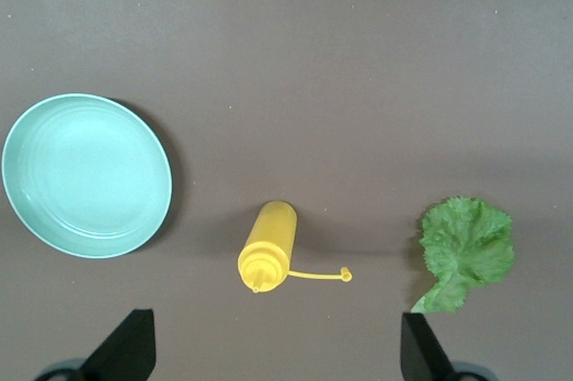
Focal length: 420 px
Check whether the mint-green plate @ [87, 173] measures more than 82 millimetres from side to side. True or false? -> True.
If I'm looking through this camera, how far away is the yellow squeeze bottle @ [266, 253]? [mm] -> Around 372 millimetres.
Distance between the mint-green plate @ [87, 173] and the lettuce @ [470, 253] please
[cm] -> Around 47.5 centimetres.
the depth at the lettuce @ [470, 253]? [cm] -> Around 51.5 centimetres.
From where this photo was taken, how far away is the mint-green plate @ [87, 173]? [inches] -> Around 19.8 inches.
